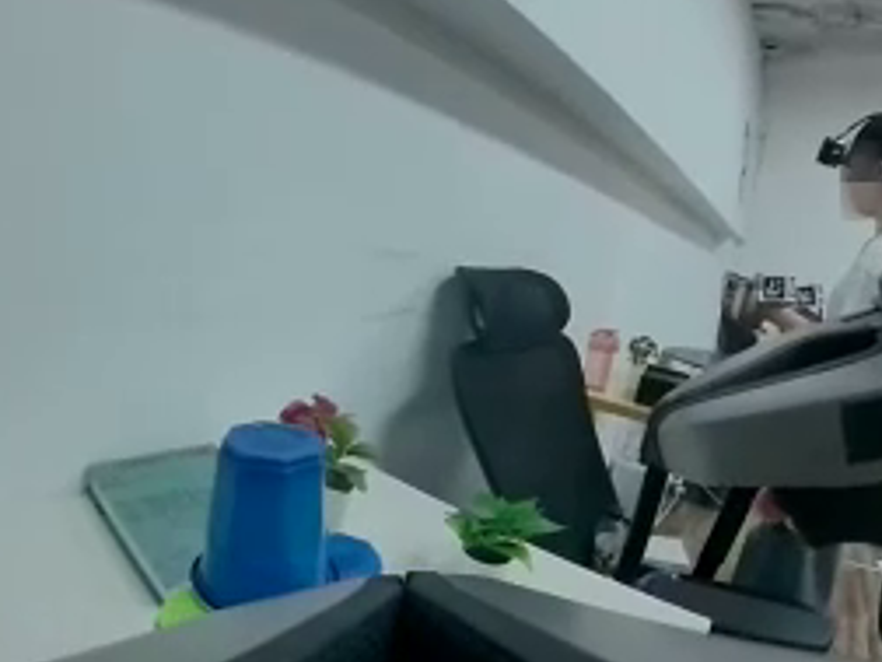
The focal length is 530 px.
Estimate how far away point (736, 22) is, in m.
2.629
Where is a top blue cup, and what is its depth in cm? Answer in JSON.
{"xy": [264, 509], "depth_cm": 22.0}
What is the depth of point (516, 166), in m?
1.153
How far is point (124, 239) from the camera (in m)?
0.546
